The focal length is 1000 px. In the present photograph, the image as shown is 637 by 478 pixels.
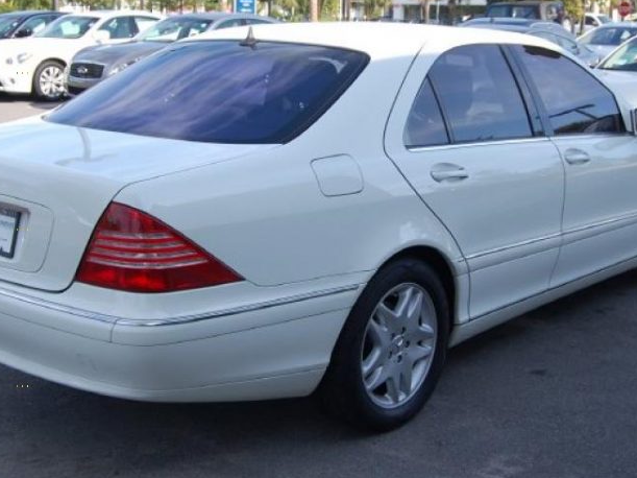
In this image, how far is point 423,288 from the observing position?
417 cm

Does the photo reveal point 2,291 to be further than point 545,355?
No

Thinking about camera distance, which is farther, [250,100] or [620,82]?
[620,82]

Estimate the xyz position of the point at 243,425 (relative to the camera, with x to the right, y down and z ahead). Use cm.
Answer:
(-32, 79, 423)

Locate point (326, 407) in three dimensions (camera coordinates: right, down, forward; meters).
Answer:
(0.03, 0.67, 3.96)

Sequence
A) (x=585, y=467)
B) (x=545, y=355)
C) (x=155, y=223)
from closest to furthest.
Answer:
(x=155, y=223) → (x=585, y=467) → (x=545, y=355)

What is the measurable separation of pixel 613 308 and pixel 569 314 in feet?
1.04

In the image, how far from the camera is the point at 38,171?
11.5 ft

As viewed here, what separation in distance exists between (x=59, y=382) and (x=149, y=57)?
6.31 ft

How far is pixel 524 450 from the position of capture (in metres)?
4.03

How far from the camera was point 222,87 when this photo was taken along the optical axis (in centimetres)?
419

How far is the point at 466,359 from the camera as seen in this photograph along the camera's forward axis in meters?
5.09

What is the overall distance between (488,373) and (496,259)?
669mm

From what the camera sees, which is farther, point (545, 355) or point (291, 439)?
point (545, 355)

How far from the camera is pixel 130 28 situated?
60.9 ft

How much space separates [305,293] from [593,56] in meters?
15.2

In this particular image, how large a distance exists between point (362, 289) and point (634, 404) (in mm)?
1554

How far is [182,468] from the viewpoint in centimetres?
381

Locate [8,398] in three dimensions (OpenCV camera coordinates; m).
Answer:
(-1.37, 0.70, 4.42)

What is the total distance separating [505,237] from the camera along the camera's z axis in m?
4.58

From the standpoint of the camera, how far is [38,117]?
15.0ft

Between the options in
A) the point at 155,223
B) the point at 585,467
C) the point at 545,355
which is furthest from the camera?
the point at 545,355

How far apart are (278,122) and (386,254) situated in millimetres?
655
